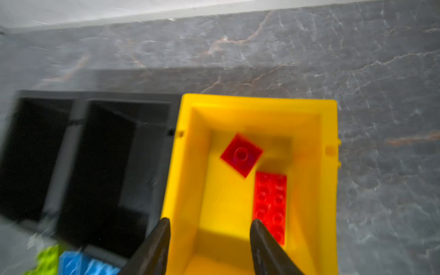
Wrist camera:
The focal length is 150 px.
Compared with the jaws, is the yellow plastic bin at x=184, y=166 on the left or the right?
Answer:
It's left for the yellow plastic bin at x=184, y=166.
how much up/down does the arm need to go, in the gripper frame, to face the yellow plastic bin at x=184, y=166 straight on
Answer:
Roughly 9mm up.
